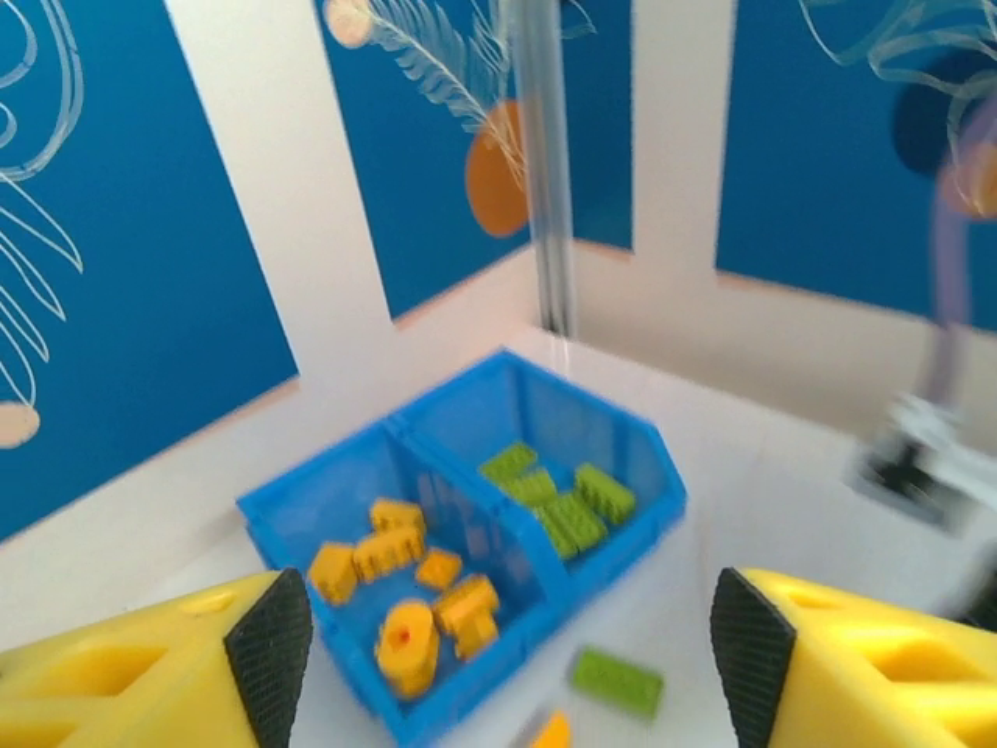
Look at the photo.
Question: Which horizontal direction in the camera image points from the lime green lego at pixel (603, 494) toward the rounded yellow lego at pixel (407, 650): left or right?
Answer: left

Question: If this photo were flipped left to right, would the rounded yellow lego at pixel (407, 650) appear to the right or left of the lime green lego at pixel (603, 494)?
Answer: right

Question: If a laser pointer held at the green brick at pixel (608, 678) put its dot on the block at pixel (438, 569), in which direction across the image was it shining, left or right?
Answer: left

